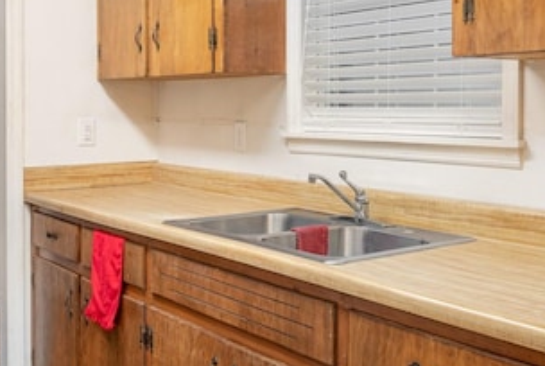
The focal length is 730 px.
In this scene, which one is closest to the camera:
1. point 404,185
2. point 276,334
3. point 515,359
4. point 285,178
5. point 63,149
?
point 515,359

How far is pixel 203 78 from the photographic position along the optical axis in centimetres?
303

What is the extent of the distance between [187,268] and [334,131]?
722mm

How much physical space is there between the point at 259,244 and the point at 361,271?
1.23 ft

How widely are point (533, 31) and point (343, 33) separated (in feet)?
3.57

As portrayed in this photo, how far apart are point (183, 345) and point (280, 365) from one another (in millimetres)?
454

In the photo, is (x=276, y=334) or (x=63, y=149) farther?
(x=63, y=149)

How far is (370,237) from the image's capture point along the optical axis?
2.15 m

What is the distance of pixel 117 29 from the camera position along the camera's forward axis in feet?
10.2

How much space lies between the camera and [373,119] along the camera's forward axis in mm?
2378

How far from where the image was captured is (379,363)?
145 cm

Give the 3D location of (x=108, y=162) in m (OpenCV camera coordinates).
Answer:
(-0.73, -0.10, 3.34)

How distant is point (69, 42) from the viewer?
3.20 meters

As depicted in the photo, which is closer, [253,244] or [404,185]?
[253,244]

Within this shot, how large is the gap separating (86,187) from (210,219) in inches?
45.1

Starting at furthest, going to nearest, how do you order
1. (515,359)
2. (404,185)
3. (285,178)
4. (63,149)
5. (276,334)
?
(63,149)
(285,178)
(404,185)
(276,334)
(515,359)

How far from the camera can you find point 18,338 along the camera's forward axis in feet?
10.4

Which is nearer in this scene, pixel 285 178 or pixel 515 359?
pixel 515 359

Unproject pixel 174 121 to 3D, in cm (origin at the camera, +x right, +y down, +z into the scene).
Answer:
(-44, -28, 332)

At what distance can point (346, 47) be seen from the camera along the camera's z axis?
8.07ft

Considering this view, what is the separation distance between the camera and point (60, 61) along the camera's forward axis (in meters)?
3.18

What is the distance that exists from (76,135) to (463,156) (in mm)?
1859

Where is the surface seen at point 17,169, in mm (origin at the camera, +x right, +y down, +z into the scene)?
(-1049, -60, 3101)
